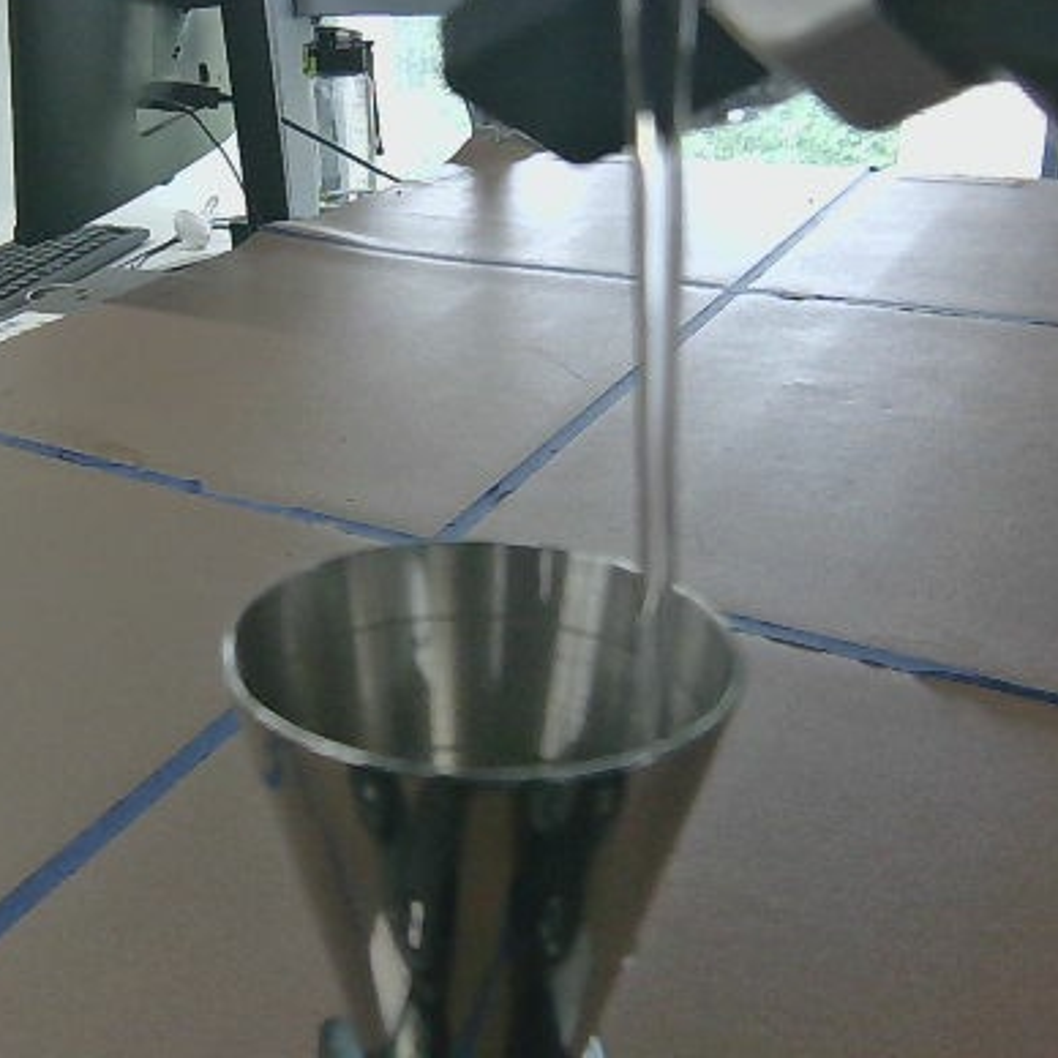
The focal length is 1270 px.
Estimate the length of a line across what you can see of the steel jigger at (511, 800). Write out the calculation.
True size ≈ 5.3 cm
Edge pixels: (274, 800), (693, 800)
Size in the image = 693 - 274 = 419 px
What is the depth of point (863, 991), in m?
0.313
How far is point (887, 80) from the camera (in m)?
0.095
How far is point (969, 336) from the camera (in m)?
0.738
